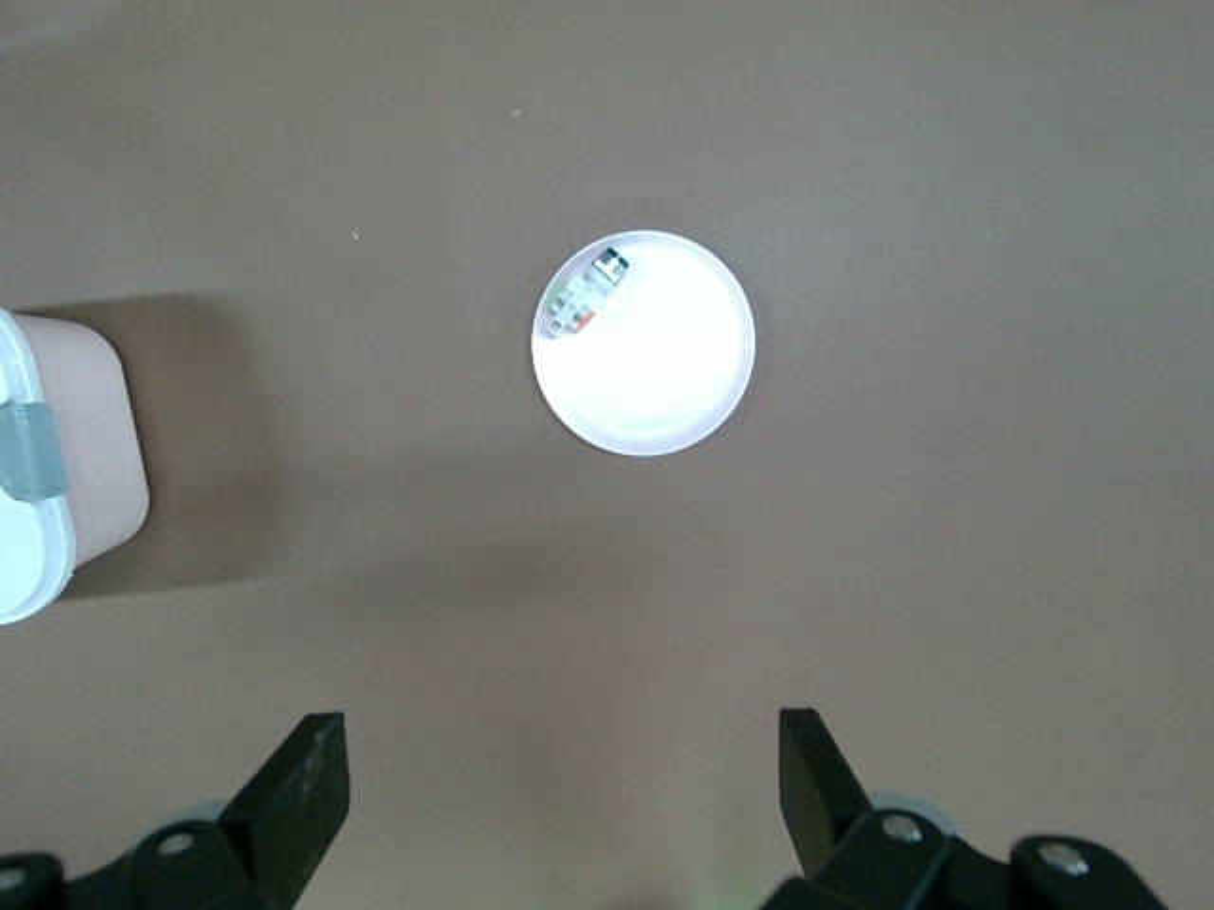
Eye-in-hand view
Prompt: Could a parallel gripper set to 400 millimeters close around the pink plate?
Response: yes

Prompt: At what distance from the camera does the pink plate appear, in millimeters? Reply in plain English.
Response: The pink plate is at a depth of 621 millimeters.

